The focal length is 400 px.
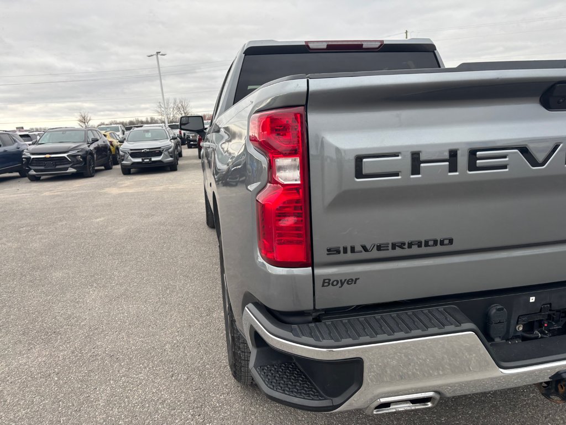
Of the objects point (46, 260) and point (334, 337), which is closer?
point (334, 337)

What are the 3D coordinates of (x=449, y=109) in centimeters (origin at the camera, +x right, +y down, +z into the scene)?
(62, -38, 148)

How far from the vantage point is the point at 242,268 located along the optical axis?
68.7 inches

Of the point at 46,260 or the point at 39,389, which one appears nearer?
the point at 39,389

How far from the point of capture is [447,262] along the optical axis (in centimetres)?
159

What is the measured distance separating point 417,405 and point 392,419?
0.69 metres

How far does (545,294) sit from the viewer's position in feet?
5.63

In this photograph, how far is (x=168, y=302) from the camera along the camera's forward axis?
3.59 meters

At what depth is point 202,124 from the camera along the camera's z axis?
4488 millimetres

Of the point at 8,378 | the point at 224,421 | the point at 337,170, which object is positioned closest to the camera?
the point at 337,170

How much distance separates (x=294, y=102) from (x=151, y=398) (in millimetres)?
1889

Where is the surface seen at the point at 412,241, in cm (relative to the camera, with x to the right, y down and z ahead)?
(50, 11, 154)

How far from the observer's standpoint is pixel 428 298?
1.66m

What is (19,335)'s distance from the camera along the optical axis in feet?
10.3

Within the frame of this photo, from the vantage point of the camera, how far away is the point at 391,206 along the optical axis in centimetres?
149

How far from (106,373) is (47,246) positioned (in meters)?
3.65

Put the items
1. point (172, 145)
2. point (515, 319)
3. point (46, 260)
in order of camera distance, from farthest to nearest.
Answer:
point (172, 145)
point (46, 260)
point (515, 319)

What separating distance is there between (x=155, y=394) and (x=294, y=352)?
131cm

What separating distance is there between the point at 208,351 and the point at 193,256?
2.14 meters

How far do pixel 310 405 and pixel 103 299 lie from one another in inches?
113

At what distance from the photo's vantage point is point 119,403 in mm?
2275

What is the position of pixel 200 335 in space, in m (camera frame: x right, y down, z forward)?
(-0.62, 0.92, 3.00)
